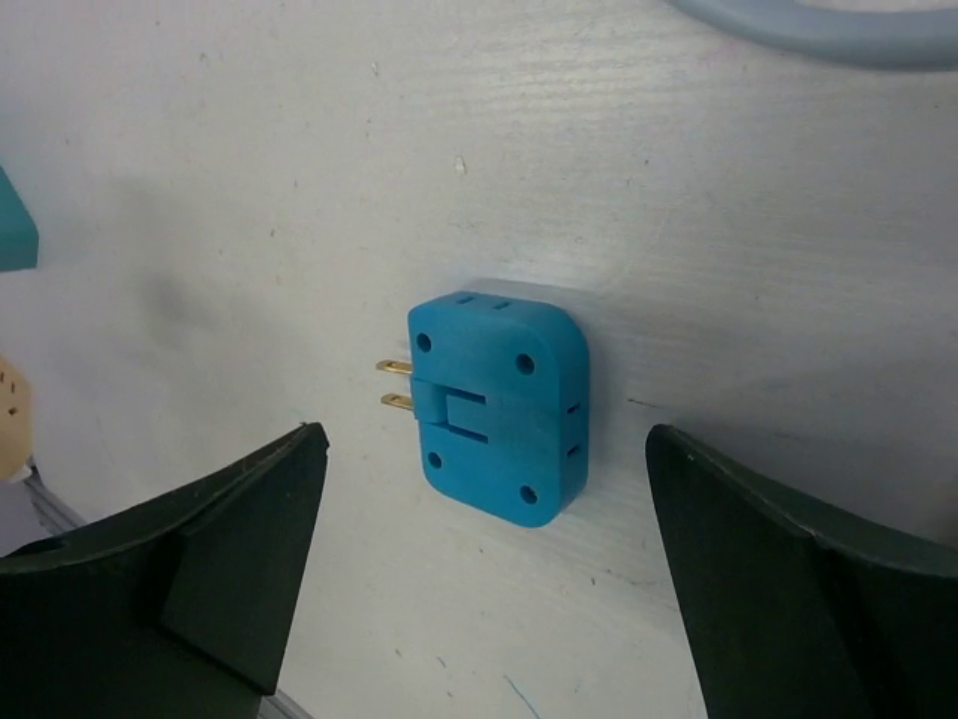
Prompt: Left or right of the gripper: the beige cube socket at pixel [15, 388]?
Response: Left.

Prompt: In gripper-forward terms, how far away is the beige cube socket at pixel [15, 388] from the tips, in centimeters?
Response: 6.0 centimeters.

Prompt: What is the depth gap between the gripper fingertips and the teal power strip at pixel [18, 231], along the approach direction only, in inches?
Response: 9.3 inches.

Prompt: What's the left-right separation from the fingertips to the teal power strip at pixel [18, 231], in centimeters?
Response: Left by 31.5 centimeters.

